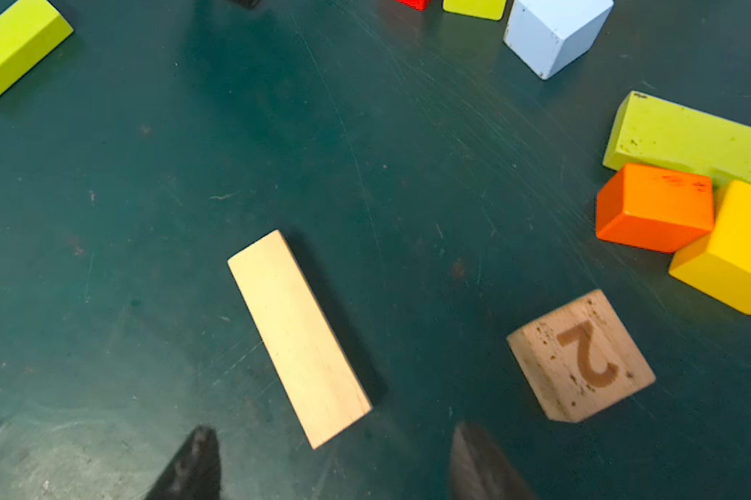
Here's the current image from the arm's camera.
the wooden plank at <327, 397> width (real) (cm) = 2.5
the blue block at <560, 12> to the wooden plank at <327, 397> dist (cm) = 18.0
